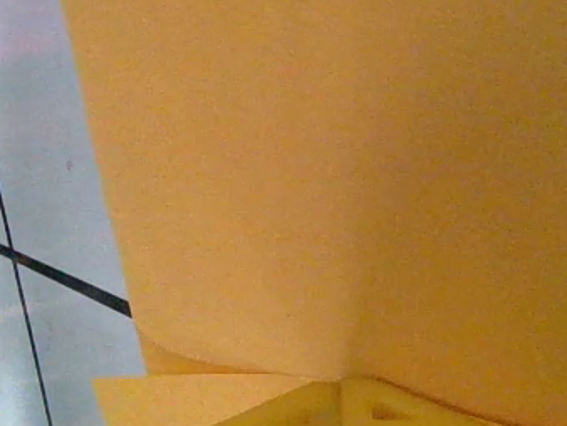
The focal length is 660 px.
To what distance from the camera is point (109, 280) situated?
0.15 m

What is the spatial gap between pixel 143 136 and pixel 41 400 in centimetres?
13.7

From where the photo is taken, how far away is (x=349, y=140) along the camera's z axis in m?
0.08

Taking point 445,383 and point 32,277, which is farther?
point 32,277

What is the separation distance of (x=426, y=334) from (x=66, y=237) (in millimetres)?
113

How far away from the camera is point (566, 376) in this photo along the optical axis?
6.6cm

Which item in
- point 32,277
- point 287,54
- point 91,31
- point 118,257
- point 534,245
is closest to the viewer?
point 534,245

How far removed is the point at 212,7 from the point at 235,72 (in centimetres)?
1.0

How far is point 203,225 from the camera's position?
0.11m

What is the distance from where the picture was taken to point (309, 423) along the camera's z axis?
7.8 centimetres

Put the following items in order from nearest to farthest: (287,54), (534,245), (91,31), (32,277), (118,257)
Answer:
(534,245) < (287,54) < (91,31) < (118,257) < (32,277)

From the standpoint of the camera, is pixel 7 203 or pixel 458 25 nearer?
pixel 458 25

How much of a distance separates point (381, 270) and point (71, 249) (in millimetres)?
106

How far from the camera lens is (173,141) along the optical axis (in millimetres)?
111

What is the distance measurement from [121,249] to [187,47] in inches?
2.06

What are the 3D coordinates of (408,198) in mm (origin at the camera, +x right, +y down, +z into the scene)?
(14, -2, 75)

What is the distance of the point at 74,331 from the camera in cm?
17.9

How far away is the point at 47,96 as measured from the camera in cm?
15.3

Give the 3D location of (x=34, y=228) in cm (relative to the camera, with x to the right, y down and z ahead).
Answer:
(-6.7, 0.4, 18.4)

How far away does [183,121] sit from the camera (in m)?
0.11

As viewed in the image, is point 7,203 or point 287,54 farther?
point 7,203

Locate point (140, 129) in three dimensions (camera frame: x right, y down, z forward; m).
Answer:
(-0.025, -0.015, 0.119)
